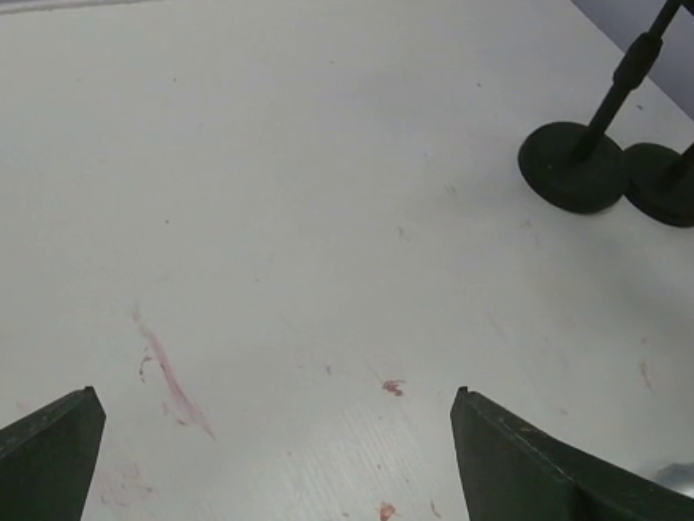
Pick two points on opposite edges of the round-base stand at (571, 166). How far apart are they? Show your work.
Real span ≈ 11.1 cm
Endpoints: (523, 142), (623, 192)
Apparent span = √((623 − 523)² + (192 − 142)²) = 112 px
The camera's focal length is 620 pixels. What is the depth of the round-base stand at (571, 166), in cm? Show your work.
Distance = focal length × real span / apparent span = 620 × 11.1 / 112 = 61.4 cm
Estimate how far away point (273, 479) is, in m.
0.400
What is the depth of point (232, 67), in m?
0.601
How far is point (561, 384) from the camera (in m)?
0.494
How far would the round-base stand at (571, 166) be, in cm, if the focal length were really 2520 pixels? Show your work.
Distance = focal length × real span / apparent span = 2520 × 11.1 / 112 = 249.8 cm
